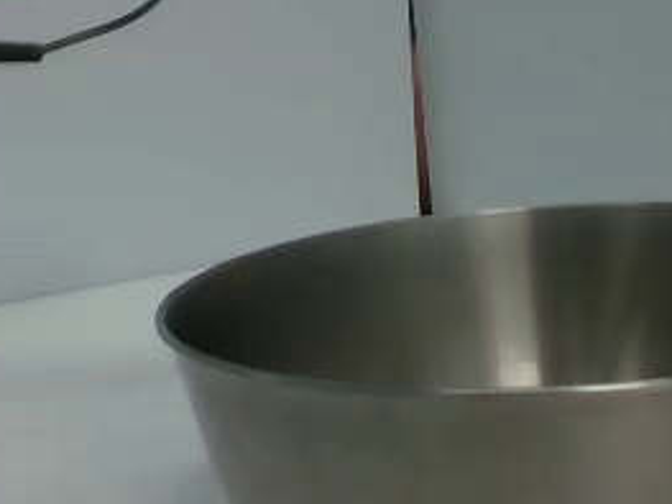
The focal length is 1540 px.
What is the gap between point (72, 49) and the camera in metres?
0.877

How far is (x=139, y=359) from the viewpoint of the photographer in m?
0.745

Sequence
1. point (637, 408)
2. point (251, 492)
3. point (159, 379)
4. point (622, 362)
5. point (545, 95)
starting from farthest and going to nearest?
point (545, 95)
point (159, 379)
point (622, 362)
point (251, 492)
point (637, 408)

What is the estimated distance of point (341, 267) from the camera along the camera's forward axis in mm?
515

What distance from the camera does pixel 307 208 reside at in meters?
0.968

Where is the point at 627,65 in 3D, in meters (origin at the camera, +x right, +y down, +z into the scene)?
(0.156, -0.100, 0.823)

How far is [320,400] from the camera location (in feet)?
1.158

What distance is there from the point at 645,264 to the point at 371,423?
0.187 metres

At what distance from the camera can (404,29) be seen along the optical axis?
982 mm

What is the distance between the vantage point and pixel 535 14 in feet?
2.901

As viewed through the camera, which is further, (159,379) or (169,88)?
(169,88)

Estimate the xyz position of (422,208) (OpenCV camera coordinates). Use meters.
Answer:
(0.057, -0.029, 1.016)

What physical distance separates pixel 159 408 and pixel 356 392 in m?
0.325

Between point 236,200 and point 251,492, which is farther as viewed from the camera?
point 236,200

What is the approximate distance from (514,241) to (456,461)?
7.56 inches

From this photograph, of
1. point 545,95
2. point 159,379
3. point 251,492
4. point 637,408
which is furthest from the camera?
point 545,95

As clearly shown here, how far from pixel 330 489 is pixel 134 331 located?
444mm

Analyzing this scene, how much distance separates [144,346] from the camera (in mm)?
767

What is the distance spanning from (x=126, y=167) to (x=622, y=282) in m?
0.454

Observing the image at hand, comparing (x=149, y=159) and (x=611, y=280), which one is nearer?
(x=611, y=280)

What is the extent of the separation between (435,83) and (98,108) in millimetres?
228

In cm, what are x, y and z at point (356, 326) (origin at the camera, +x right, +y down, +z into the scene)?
(0.7, 2.5, 51.5)

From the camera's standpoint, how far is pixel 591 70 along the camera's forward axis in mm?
851
